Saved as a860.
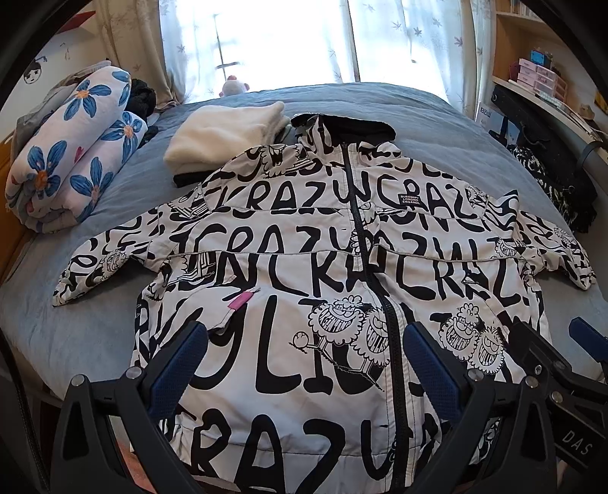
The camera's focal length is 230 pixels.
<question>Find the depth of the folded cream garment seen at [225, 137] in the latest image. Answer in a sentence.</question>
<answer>As far as I can tell, the folded cream garment seen at [225, 137] in the latest image is 48.2 centimeters from the camera.</answer>
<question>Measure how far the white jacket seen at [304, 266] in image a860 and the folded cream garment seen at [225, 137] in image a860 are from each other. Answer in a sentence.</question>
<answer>The Euclidean distance from the white jacket seen at [304, 266] in image a860 to the folded cream garment seen at [225, 137] in image a860 measures 38.2 centimeters.</answer>
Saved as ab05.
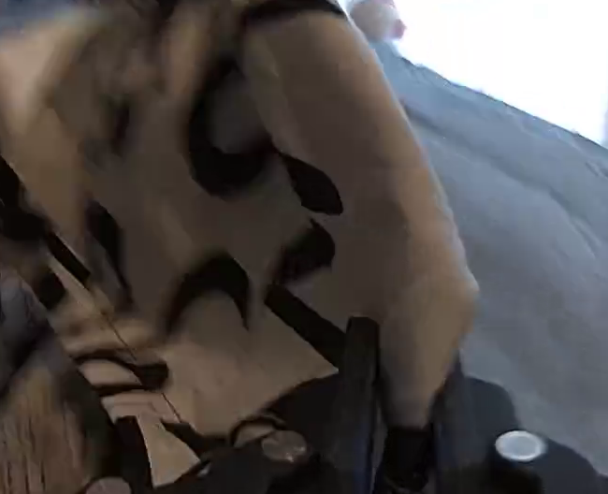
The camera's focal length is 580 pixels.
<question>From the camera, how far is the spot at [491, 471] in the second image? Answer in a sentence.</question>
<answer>From where the picture was taken, the spot at [491, 471] in the second image is about 7.5 centimeters away.</answer>
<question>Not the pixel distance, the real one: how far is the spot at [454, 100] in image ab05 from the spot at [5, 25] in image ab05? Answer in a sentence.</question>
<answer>The distance from the spot at [454, 100] in image ab05 to the spot at [5, 25] in image ab05 is 72.6 centimeters.</answer>
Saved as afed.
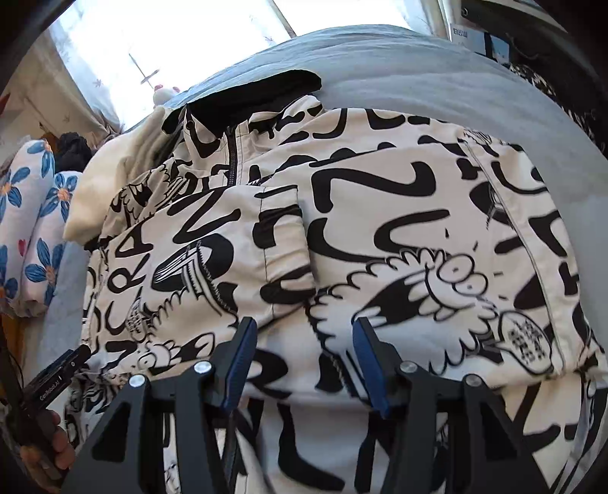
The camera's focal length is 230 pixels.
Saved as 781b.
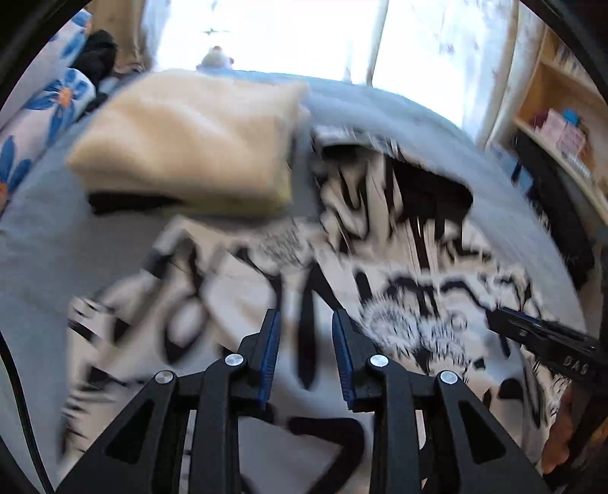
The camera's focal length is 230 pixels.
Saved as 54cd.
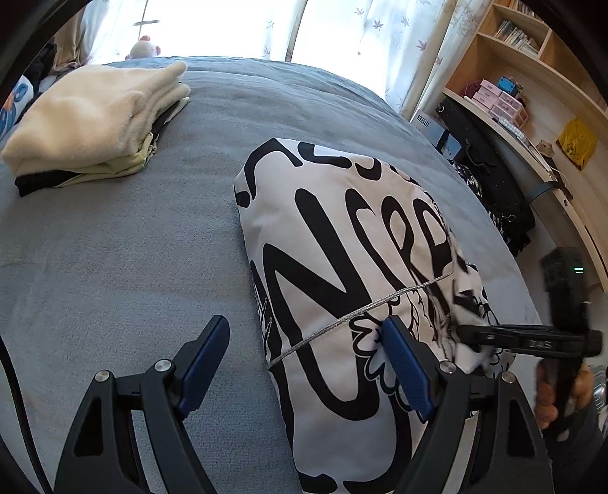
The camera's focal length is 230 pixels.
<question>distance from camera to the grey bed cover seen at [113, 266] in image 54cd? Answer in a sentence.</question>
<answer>The distance from the camera to the grey bed cover seen at [113, 266] in image 54cd comes out to 16.5 centimeters.</answer>
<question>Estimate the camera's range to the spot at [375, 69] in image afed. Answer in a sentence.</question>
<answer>The distance between the lens and the spot at [375, 69] in image afed is 30.7 centimeters.</answer>
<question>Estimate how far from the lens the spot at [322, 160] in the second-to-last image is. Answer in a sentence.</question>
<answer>The distance from the camera to the spot at [322, 160] in the second-to-last image is 25.9 centimeters.</answer>
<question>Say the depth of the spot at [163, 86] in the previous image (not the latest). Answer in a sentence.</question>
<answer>From where the picture was taken, the spot at [163, 86] in the previous image (not the latest) is about 22.8 centimeters away.</answer>
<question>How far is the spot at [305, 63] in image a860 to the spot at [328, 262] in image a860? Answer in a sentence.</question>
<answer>The 3D distance between the spot at [305, 63] in image a860 and the spot at [328, 262] in image a860 comes to 130.9 centimeters.</answer>
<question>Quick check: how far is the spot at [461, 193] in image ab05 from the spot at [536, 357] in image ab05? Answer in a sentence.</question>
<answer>The spot at [461, 193] in image ab05 and the spot at [536, 357] in image ab05 sit about 25.0 centimeters from each other.</answer>
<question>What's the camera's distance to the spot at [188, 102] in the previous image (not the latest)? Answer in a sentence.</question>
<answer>Along the camera's viewing axis, the spot at [188, 102] in the previous image (not the latest) is 23.1 centimeters out.</answer>
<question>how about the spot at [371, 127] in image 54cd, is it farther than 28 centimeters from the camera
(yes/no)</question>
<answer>Yes.</answer>
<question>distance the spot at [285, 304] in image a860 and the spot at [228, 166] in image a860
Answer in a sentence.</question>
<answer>The distance from the spot at [285, 304] in image a860 to the spot at [228, 166] in image a860 is 34.8 centimeters.</answer>
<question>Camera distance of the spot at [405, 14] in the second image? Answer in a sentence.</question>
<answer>The camera is separated from the spot at [405, 14] in the second image by 125.5 centimeters.</answer>
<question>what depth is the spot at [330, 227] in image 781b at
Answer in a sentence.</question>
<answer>The photo places the spot at [330, 227] in image 781b at a depth of 22.5 centimeters.</answer>
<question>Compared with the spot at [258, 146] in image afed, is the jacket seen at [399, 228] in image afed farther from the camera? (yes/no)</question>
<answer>No.</answer>
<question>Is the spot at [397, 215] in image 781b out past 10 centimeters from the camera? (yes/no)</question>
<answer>Yes.</answer>
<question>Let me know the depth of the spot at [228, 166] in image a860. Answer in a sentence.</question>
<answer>Seen from the camera, the spot at [228, 166] in image a860 lies at a depth of 46.1 centimeters.</answer>
